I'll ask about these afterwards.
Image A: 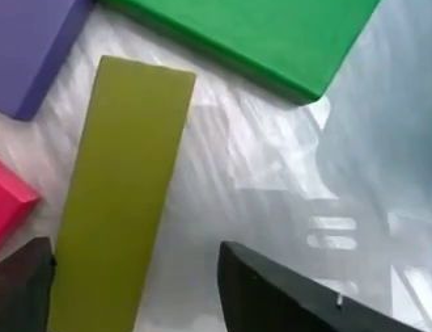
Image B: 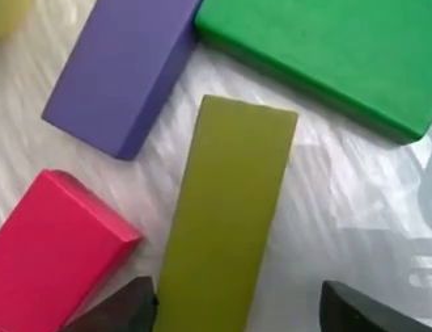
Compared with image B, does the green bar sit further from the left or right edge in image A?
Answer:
right
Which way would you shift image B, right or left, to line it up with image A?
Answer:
left
